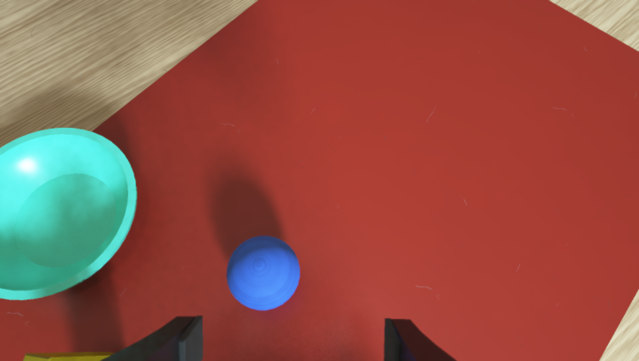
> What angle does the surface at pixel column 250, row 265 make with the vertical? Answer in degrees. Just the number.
77
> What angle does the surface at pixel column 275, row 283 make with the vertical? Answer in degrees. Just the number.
53
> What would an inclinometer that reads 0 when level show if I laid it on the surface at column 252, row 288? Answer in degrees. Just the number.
36
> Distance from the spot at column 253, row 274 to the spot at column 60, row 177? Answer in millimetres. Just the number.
164
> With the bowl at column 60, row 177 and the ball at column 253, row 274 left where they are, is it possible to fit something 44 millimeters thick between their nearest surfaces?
Yes.
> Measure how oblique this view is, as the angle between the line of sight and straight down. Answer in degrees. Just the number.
23
